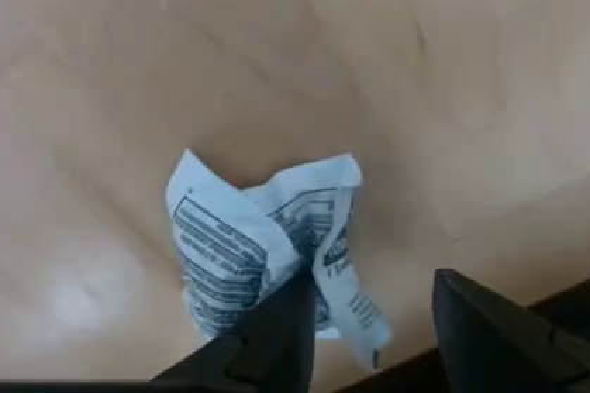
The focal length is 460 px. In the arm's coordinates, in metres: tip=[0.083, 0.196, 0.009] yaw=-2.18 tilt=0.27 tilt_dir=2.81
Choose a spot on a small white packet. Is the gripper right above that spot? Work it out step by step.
Small white packet: at (252, 233)
Where the gripper would land: (365, 258)
Error right in the picture ~ -0.028 m
Error up in the picture ~ 0.015 m
Picture right, in the arm's axes = (cos(yaw), sin(yaw)) = (cos(-2.18), sin(-2.18)) = (-0.572, -0.820)
Picture up, in the arm's axes = (-sin(yaw), cos(yaw)) = (0.820, -0.572)
Move = error right * picture right + error up * picture up = -0.028 * (-0.572, -0.820) + 0.015 * (0.820, -0.572) = (0.028, 0.014) m
Goal = tip + move = (0.083, 0.196) + (0.028, 0.014) = (0.111, 0.210) m
Length of the move = sqrt(0.028**2 + 0.014**2) = 0.031 m
Lined up (within 0.02 m)? 0.031 >= 0.02, so no
